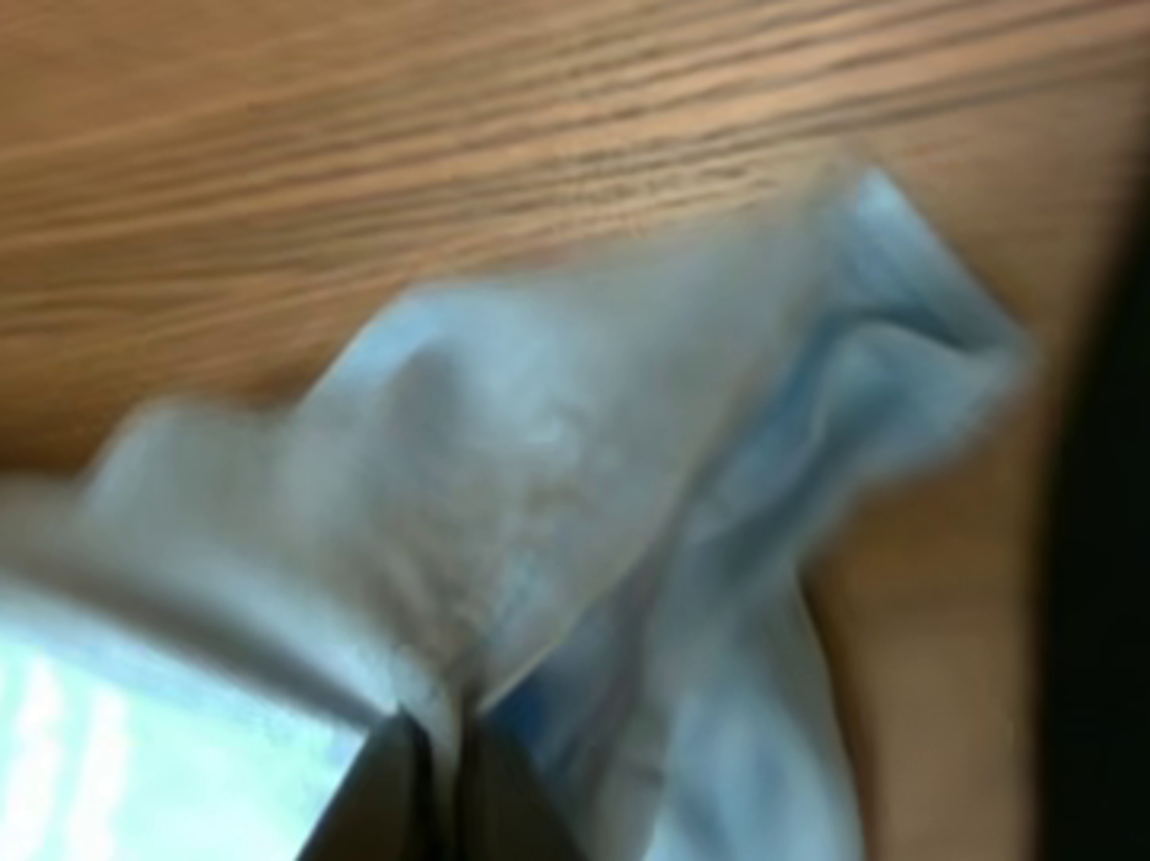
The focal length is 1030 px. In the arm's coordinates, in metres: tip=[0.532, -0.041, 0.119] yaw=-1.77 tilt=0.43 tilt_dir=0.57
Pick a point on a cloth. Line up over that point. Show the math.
Cloth: at (560, 455)
Where the gripper would land: (622, 512)
Error right in the picture: about -0.012 m
Error up in the picture: about 0.011 m
Picture right, in the arm's axes = (cos(yaw), sin(yaw)) = (cos(-1.77), sin(-1.77)) = (-0.198, -0.980)
Picture up, in the arm's axes = (-sin(yaw), cos(yaw)) = (0.980, -0.198)
Move = error right * picture right + error up * picture up = -0.012 * (-0.198, -0.980) + 0.011 * (0.980, -0.198) = (0.013, 0.010) m
Target = tip + move = (0.532, -0.041) + (0.013, 0.010) = (0.545, -0.031) m
Length of the move = sqrt(0.013^2 + 0.010^2) = 0.016 m
Lined up to begin with (within 0.02 m)? 0.016 < 0.02, so yes
